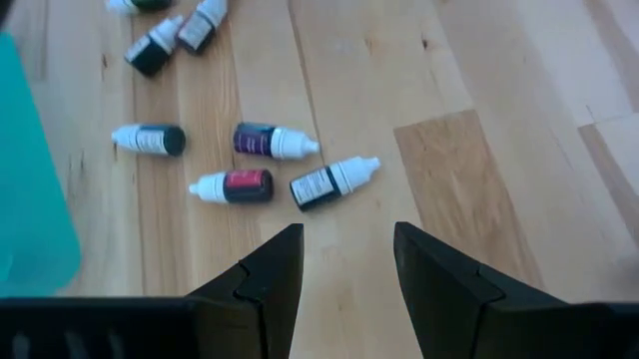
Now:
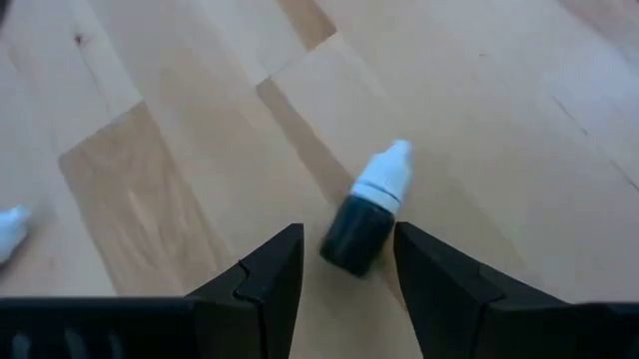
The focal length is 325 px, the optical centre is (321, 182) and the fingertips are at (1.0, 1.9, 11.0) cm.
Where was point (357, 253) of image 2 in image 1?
out of view
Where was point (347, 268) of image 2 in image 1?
out of view
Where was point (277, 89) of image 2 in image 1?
[599, 136]
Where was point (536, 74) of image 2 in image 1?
out of view
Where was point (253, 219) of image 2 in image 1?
[556, 230]
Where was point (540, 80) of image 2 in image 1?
out of view
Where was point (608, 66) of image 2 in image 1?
out of view
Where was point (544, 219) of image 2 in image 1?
out of view
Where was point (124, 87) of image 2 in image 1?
[459, 92]
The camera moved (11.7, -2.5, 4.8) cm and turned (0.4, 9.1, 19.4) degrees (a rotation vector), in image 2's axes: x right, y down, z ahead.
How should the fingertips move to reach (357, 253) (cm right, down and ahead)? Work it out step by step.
Match in image 1: out of view, so can't triangulate
Depth by eye ~ 10.0 cm
Right of the camera = (x - centre x) * depth / focal length = (357 - 321) * 10.0 / 325 = 1.1 cm
Down from the camera = (y - centre y) * depth / focal length = (253 - 182) * 10.0 / 325 = 2.2 cm
Offset = (right, down, depth) - fingertips = (1.1, 2.2, 10.0) - (1.0, 1.9, 11.0) = (0.1, 0.3, -1.0) cm
Between the fingers? yes
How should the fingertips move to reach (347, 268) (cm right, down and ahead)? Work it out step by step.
Match in image 1: out of view, so can't triangulate
Depth by eye ~ 10.1 cm
Right of the camera = (x - centre x) * depth / focal length = (347 - 321) * 10.1 / 325 = 0.8 cm
Down from the camera = (y - centre y) * depth / focal length = (268 - 182) * 10.1 / 325 = 2.7 cm
Offset = (right, down, depth) - fingertips = (0.8, 2.7, 10.1) - (1.0, 1.9, 11.0) = (-0.2, 0.8, -0.9) cm
Between the fingers? yes
